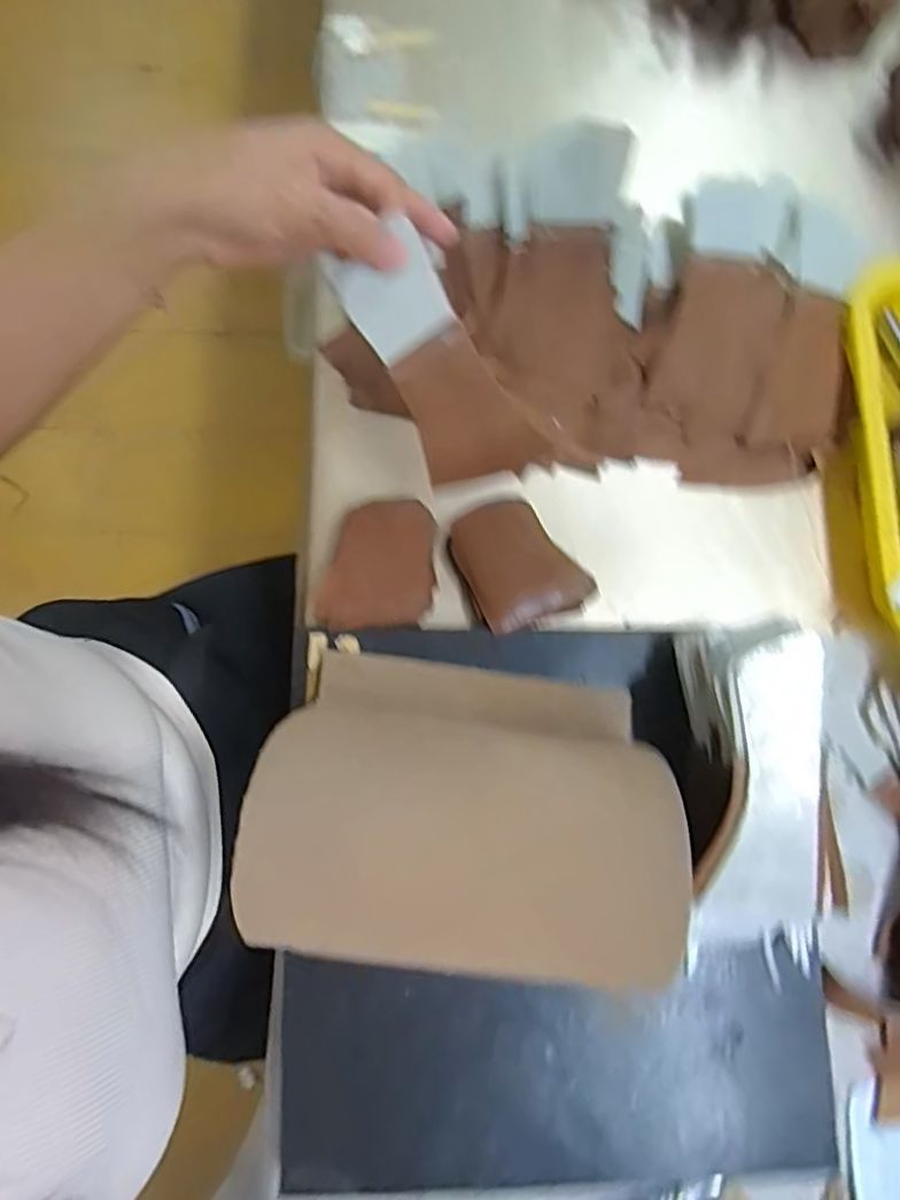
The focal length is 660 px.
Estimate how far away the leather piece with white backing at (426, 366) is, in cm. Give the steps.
Edges: (390, 217), (547, 464)
Physical span ~ 15.9 cm
Span in the image = sqrt((547 - 390)**2 + (464 - 217)**2) = 293 px
Depth = focal length * physical span / span in the image = 660 * 15.9 / 293 = 35.8 cm
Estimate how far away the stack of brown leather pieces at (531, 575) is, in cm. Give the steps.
Edges: (488, 503), (548, 618)
Physical span ~ 8.4 cm
Span in the image = sqrt((548 - 488)**2 + (618 - 503)**2) = 130 px
Depth = focal length * physical span / span in the image = 660 * 8.4 / 130 = 42.6 cm
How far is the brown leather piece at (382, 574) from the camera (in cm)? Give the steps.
Edges: (376, 501), (376, 629)
Physical span ~ 8.1 cm
Span in the image = 629 - 501 = 128 px
Depth = focal length * physical span / span in the image = 660 * 8.1 / 128 = 41.8 cm
